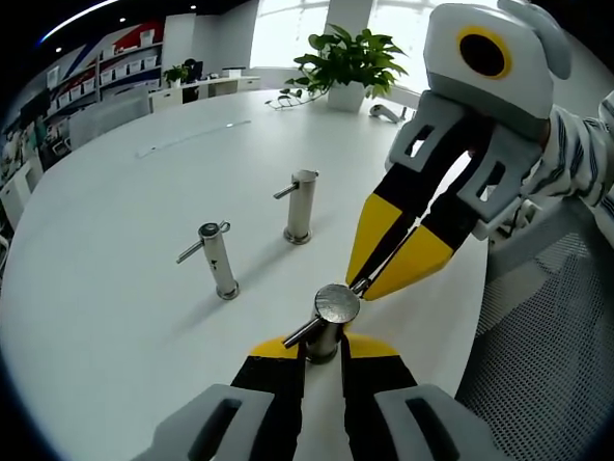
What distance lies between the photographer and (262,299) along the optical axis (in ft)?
0.513

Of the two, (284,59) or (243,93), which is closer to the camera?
(243,93)

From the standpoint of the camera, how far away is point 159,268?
162 millimetres

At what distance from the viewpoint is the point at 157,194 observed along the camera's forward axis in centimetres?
24.2

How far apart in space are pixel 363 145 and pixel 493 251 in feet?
1.090

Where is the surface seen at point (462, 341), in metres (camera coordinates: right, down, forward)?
(0.131, 0.093, 0.134)

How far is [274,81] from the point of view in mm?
2967

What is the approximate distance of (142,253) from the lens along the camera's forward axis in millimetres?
170

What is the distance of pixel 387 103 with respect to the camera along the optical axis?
4.276 feet

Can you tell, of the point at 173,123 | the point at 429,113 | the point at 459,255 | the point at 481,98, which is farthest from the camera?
the point at 173,123

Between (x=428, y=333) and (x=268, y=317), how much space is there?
0.416 ft

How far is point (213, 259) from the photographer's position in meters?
0.123

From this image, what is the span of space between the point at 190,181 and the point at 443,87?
30.2 centimetres

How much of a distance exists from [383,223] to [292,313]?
93 millimetres

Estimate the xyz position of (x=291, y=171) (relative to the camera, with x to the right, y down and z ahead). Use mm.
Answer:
(-22, -84, 308)

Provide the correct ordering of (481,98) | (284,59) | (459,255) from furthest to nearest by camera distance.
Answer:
(284,59), (459,255), (481,98)

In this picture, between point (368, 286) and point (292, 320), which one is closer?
point (368, 286)

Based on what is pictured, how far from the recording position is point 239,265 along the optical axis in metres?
0.177

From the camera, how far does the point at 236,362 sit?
0.387ft

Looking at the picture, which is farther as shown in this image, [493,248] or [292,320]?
[493,248]

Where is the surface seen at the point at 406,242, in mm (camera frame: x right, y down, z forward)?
(45, 5, 93)

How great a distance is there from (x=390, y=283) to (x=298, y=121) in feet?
1.777

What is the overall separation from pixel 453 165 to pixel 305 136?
397 mm
